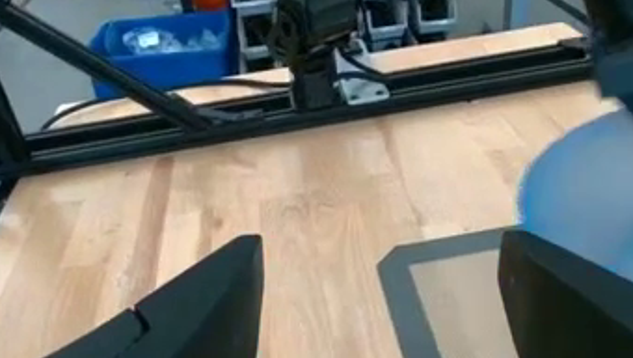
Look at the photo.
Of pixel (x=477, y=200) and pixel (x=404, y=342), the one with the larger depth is pixel (x=477, y=200).
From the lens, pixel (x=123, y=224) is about sixty centimetres away.
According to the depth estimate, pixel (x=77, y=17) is three hundred seventy-six centimetres from the camera.
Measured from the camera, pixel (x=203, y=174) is sixty-six centimetres away.
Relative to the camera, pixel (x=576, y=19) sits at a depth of three hundred eight centimetres.
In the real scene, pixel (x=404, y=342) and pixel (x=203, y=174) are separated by thirty-two centimetres, point to point.
